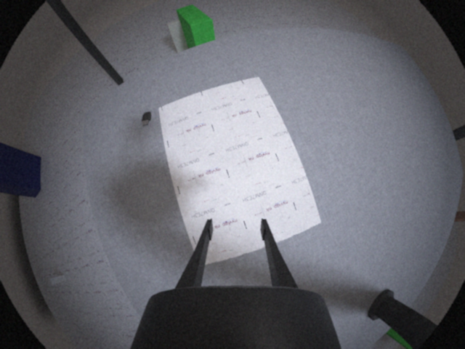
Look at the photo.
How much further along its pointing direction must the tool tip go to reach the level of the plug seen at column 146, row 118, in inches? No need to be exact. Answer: 7 inches
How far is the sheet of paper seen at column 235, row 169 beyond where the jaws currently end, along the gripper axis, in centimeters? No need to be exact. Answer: 13 centimeters
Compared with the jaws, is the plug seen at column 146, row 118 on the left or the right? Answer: Left
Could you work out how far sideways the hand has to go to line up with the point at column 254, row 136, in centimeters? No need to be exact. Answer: Right 3 centimeters
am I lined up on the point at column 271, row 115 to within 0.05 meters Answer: Nope
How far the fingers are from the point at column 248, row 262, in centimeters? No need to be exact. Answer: 13 centimeters
